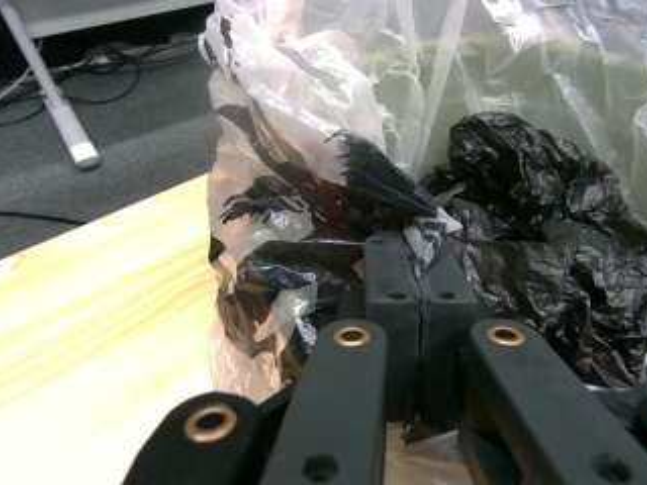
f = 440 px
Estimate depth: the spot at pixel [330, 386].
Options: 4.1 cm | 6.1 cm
6.1 cm
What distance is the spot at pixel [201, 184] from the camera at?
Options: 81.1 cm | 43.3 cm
43.3 cm
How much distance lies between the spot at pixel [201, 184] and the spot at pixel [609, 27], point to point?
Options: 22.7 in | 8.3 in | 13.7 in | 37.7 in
13.7 in
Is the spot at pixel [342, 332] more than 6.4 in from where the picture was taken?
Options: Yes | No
No
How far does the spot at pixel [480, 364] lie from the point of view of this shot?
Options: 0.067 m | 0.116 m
0.067 m
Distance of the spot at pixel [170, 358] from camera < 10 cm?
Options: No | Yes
No
